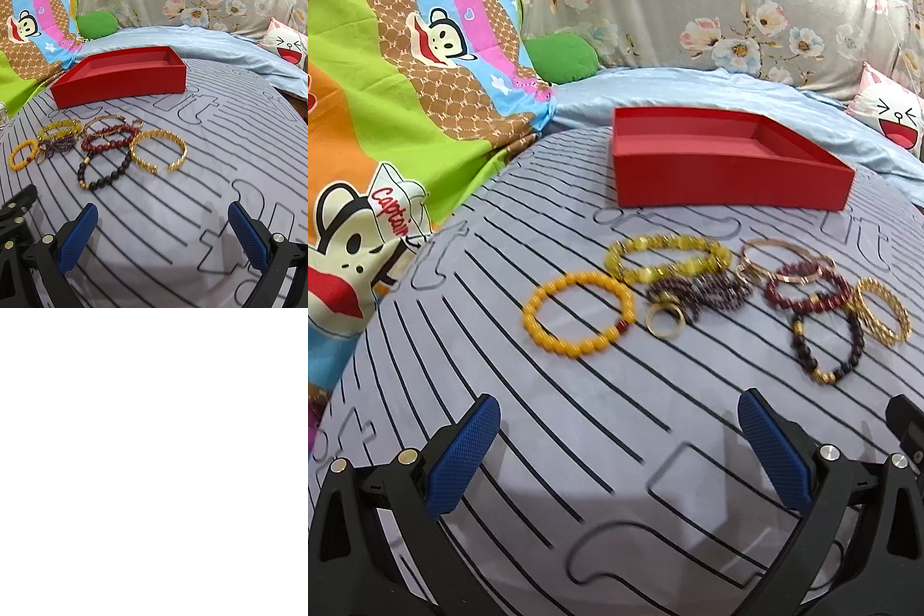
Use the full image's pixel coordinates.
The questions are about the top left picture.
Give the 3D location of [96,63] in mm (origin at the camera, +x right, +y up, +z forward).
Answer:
(-173, 270, 406)

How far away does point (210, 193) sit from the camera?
0.446 feet

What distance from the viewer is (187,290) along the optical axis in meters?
0.081

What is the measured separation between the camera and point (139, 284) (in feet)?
0.285

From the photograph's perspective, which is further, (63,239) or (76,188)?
(76,188)

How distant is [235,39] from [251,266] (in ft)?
4.119

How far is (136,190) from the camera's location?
0.474ft

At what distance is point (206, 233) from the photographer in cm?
11.1

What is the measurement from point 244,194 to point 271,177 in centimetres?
4.4

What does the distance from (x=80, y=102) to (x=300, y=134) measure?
0.382 meters

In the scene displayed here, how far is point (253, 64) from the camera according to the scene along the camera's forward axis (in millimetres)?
465

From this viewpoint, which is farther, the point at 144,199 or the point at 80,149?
the point at 80,149

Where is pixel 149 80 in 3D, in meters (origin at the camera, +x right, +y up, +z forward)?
(-0.008, 0.117, 0.239)

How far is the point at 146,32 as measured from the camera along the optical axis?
851 mm

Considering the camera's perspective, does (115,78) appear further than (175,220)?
Yes

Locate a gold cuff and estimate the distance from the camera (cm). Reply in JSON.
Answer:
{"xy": [158, 151], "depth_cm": 17.5}

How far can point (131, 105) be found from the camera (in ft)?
0.792

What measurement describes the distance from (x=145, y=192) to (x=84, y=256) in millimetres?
80
